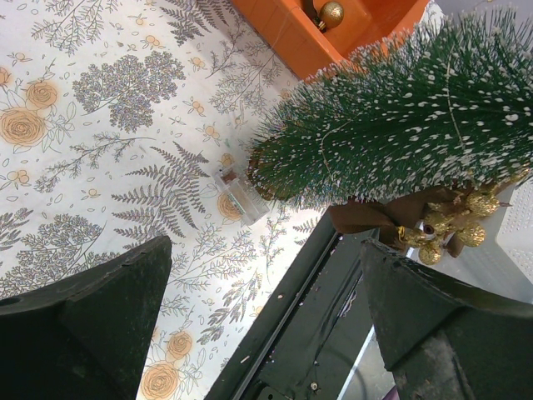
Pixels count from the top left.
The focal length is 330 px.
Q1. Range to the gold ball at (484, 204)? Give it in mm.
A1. 170

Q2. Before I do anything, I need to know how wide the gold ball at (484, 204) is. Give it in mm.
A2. 16

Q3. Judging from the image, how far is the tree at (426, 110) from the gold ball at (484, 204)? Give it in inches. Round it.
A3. 2

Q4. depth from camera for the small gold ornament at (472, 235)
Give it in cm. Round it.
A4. 19

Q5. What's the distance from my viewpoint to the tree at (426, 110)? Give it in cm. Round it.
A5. 17

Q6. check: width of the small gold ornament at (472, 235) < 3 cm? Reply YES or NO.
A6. YES

